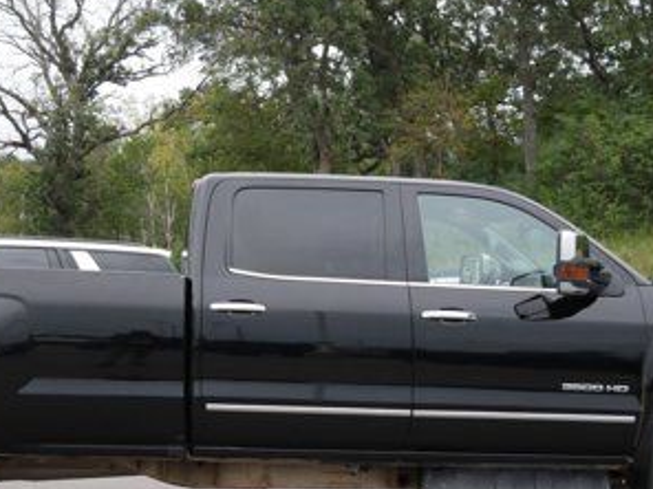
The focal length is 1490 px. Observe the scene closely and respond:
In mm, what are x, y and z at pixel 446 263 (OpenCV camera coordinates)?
(632, 99, 7909)

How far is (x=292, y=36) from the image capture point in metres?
53.9

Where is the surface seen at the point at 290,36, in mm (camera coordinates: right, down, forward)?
(-1318, -7490, 53921)

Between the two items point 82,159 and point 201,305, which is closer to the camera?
point 201,305

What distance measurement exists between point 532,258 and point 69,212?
4638cm

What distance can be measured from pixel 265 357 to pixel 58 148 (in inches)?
1796

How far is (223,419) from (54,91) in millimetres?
46622

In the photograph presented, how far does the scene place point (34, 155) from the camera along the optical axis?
53.1 metres

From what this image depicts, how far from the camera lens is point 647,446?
7817 mm

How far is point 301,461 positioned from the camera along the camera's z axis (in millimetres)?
7814

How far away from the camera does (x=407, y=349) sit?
7.66 meters

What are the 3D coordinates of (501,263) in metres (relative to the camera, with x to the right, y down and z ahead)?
(0.93, 0.10, 7.96)

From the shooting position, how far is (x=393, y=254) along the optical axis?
7.90 metres

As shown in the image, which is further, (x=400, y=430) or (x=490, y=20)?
(x=490, y=20)

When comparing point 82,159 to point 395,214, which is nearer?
point 395,214

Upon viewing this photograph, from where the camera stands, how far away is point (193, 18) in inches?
2097

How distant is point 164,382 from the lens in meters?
7.60

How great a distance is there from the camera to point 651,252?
139 feet

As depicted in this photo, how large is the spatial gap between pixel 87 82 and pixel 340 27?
9.23m

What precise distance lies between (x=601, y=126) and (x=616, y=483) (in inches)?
1628

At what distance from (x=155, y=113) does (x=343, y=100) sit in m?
10.6
